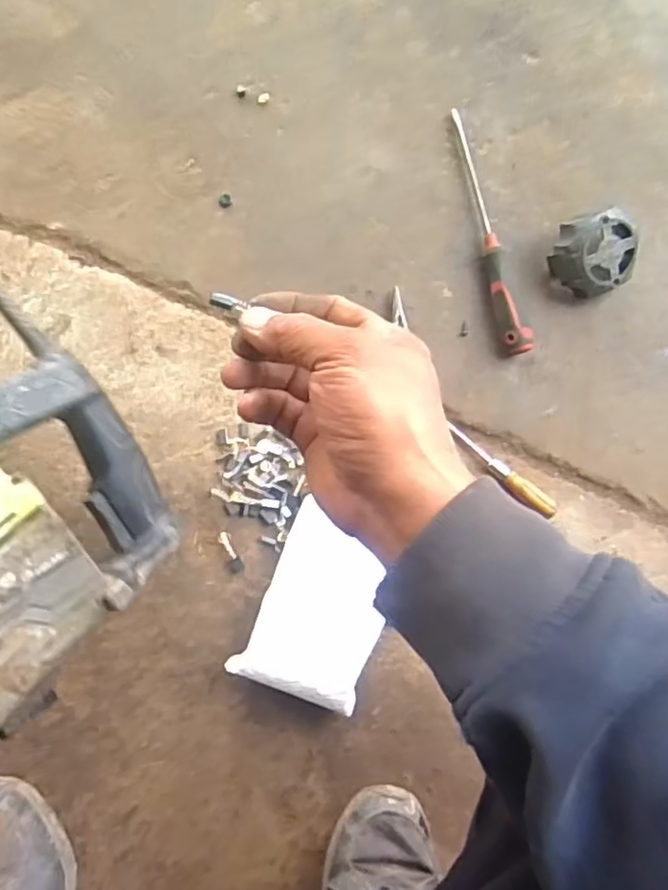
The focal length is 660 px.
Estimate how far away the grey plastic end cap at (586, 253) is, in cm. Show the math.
Edges: (592, 213), (592, 299)
Actual span parallel to the image plane ≈ 8.9 cm
Apparent span = 299 − 213 = 86 px
Distance = focal length × actual span / apparent span = 660 × 8.9 / 86 = 68.3 cm
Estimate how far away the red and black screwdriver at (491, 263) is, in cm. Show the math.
Edges: (450, 109), (530, 351)
Actual span parallel to the image plane ≈ 26.5 cm
Apparent span = √((530 − 450)² + (351 − 109)²) = 255 px
Distance = focal length × actual span / apparent span = 660 × 26.5 / 255 = 68.6 cm
